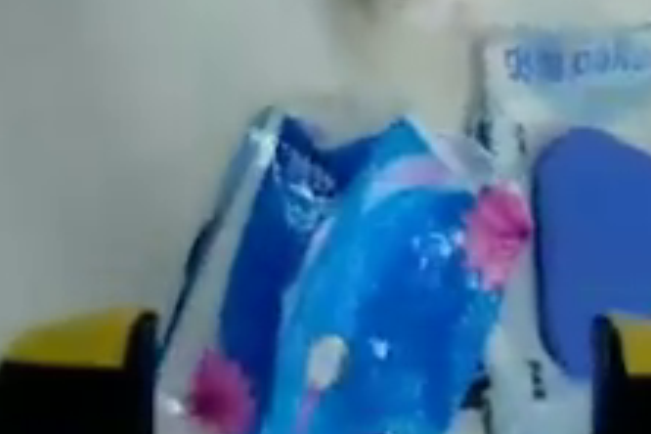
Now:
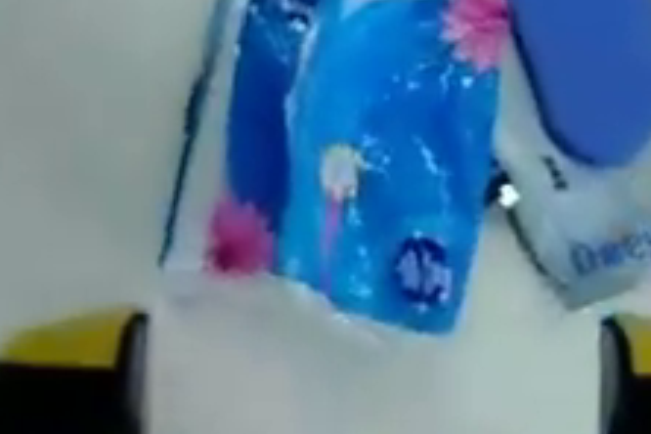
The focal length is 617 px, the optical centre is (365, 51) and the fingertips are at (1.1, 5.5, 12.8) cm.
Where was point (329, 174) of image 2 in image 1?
[315, 365]
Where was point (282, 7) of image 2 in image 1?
[305, 174]
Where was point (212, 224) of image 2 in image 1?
[197, 372]
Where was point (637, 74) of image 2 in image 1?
[646, 284]
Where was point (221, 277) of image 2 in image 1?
[199, 426]
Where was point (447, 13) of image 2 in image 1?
[469, 216]
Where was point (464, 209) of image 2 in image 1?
[437, 416]
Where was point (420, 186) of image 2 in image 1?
[399, 390]
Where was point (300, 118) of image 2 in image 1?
[297, 312]
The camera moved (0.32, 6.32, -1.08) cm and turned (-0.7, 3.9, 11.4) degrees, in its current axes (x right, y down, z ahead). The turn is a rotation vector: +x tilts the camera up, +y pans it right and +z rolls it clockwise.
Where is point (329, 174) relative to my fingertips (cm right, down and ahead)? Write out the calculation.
Same point in image 1: (315, 365)
Lens distortion: too large to triangulate
Depth by eye ~ 19.5 cm
Right of the camera = (x - centre x) * depth / focal length = (329 - 365) * 19.5 / 617 = -1.1 cm
Down from the camera = (y - centre y) * depth / focal length = (174 - 51) * 19.5 / 617 = 3.9 cm
Offset = (right, down, depth) - fingertips = (-1.1, 3.9, 19.5) - (1.1, 5.5, 12.8) = (-2.2, -1.6, 6.7) cm
Would closing now pinch that exact spot? no
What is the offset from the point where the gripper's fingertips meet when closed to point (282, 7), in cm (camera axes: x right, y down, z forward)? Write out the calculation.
Same point in image 1: (305, 174)
Lens distortion: small
Corrected for the turn = (305, 174) rotated by (0.7, -3.9, -11.4) degrees = (288, 181)
Shift in y = 181 - 7 = 174 px
Pixels from centre = 181 - 51 = 130 px
Depth = (focal length * move down - pixels from centre * move ahead) / shift = (617 * 6.32 - 130 * (-1.08)) / 174 = (3899.44 - (-140.4)) / 174 = 4039.84 / 174 = 23.2 cm
Right of the camera = (x - centre x) * depth / focal length = (282 - 365) * 23.2 / 617 = -3.1 cm
Down from the camera = (y - centre y) * depth / focal length = (7 - 51) * 23.2 / 617 = -1.7 cm
Offset = (right, down, depth) - fingertips = (-3.1, -1.7, 23.2) - (1.1, 5.5, 12.8) = (-4.2, -7.2, 10.4) cm
Would closing now pinch that exact spot? no
